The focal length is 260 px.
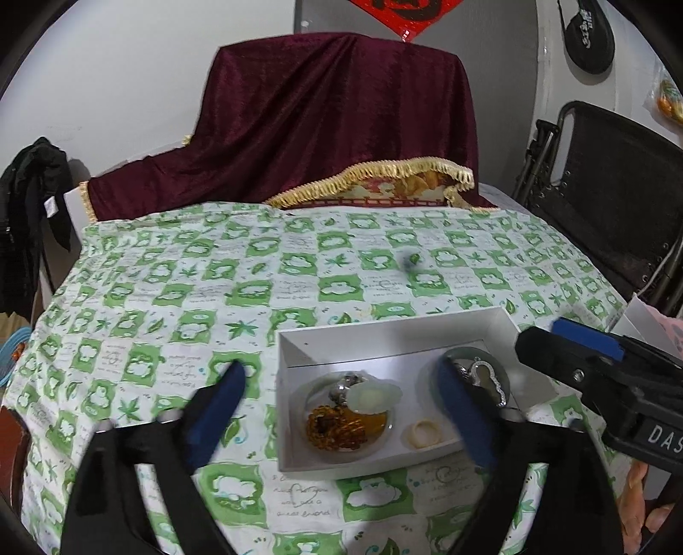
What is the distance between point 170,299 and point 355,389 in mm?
221

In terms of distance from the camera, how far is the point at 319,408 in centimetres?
15.8

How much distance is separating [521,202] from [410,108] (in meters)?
0.56

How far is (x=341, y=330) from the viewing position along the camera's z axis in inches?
7.07

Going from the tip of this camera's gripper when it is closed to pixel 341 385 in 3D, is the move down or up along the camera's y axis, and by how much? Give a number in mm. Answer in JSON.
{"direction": "down", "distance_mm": 31}

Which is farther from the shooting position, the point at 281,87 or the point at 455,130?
the point at 455,130

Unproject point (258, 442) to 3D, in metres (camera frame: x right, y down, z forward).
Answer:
(-0.056, 0.102, 0.149)

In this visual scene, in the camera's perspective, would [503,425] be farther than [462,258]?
No

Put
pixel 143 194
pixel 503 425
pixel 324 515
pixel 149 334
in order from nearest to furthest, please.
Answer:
pixel 503 425, pixel 324 515, pixel 149 334, pixel 143 194

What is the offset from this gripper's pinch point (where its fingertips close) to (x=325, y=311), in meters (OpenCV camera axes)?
(-0.016, -0.015, 0.115)

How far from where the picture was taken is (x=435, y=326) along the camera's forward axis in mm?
193

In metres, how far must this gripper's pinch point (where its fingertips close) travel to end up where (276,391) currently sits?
0.04

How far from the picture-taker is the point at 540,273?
0.31 meters

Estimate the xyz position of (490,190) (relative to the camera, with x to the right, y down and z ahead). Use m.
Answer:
(0.422, -0.285, 0.624)

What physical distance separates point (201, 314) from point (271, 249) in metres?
0.13

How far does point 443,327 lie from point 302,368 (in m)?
0.12

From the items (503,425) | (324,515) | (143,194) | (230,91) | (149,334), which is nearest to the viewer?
(503,425)

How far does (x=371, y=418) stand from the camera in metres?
0.16

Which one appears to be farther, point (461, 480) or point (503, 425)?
point (461, 480)

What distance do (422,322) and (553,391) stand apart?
0.383 feet

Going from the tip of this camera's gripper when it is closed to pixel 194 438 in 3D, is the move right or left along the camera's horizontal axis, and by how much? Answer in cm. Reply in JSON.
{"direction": "left", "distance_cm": 4.5}

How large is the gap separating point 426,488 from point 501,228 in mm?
433

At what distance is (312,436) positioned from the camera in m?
0.14

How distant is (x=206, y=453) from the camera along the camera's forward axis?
6.5cm

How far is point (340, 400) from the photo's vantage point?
0.17m

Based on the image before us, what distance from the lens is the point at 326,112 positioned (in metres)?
0.33

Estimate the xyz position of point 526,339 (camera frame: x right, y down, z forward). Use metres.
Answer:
(0.090, 0.024, 0.104)
